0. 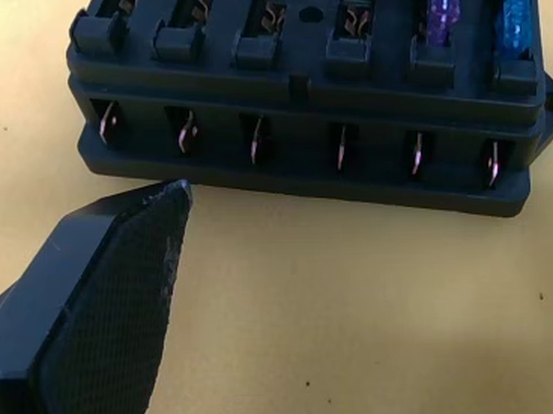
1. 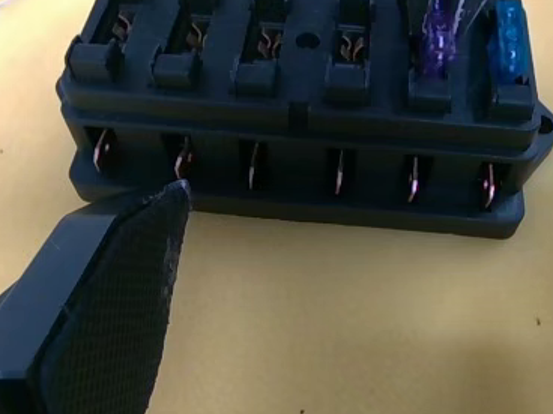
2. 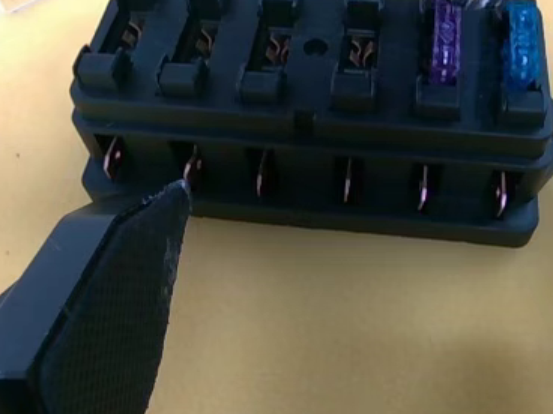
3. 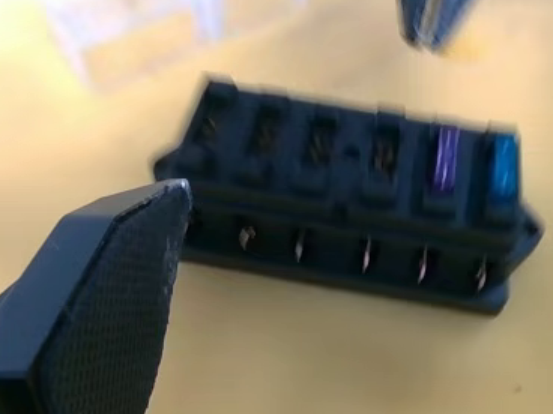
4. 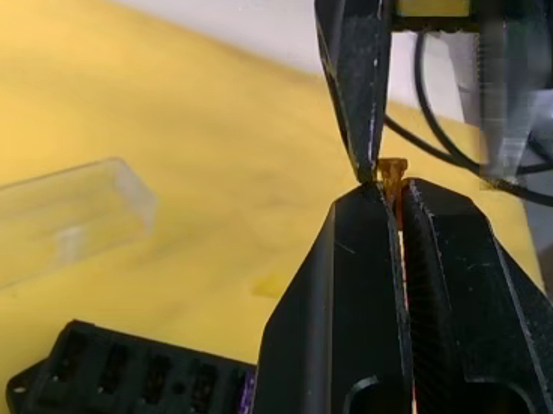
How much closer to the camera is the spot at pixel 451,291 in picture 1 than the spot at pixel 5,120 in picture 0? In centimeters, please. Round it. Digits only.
3
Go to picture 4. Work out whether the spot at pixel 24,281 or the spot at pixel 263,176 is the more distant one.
spot at pixel 263,176
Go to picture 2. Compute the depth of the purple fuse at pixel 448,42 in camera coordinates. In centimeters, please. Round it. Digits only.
11
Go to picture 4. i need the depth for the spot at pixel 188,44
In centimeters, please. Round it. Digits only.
46
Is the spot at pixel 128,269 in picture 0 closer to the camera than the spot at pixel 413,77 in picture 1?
Yes.
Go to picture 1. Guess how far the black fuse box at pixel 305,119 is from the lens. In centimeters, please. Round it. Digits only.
12
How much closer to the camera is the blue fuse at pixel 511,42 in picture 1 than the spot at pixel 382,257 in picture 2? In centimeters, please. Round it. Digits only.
2
